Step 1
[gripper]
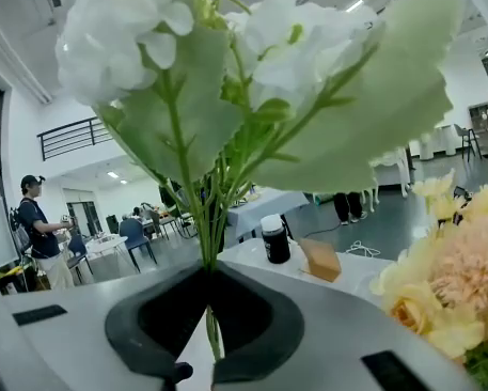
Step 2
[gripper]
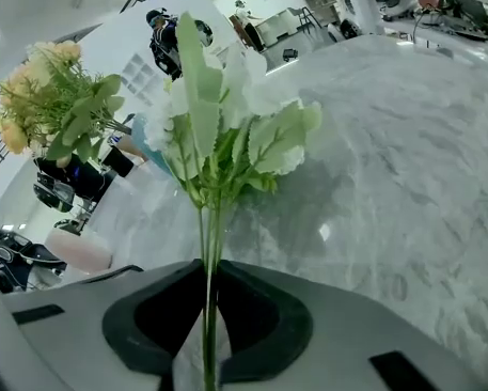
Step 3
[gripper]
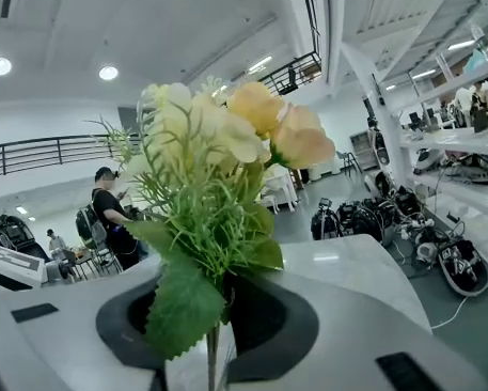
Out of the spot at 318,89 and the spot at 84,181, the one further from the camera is the spot at 318,89.
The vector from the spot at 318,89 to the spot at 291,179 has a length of 9 feet.
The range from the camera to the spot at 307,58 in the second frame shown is 1 foot.
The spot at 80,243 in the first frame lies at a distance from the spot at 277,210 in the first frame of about 12 feet.
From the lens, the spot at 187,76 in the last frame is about 18 feet away.
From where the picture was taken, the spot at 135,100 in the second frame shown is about 10 feet away.
